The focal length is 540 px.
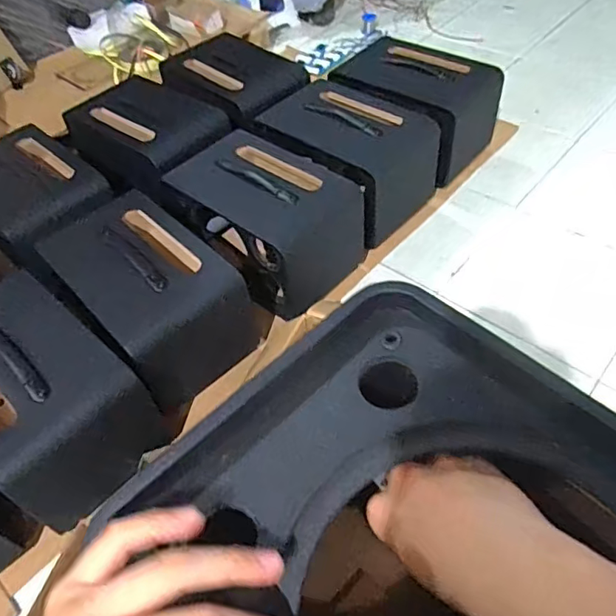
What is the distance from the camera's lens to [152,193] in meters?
1.296

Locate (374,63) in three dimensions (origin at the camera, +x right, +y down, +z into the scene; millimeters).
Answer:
(191, -706, 1542)

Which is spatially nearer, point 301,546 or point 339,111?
point 301,546

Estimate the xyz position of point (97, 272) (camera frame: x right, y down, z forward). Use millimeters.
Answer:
(-419, -70, 1068)

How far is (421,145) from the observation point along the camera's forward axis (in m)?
1.325

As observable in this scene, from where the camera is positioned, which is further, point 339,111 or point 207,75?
point 207,75

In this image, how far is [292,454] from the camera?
12.31 inches

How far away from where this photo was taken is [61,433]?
35.76 inches

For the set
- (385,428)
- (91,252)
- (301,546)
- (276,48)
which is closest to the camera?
(301,546)

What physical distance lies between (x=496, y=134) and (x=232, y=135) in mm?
841

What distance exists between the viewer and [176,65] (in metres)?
1.647

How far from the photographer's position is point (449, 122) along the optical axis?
1379mm

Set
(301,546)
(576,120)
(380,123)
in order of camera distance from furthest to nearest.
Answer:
(576,120), (380,123), (301,546)

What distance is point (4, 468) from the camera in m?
0.866

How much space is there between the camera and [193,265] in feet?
3.540

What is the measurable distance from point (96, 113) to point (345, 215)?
0.783 meters

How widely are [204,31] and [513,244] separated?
1369mm

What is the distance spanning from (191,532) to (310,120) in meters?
1.256

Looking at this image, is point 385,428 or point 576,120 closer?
point 385,428

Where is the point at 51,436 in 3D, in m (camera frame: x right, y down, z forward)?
(-0.434, 0.218, 0.905)

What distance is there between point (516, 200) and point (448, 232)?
0.222 metres

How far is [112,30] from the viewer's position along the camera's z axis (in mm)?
1812

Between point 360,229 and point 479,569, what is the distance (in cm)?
101.0
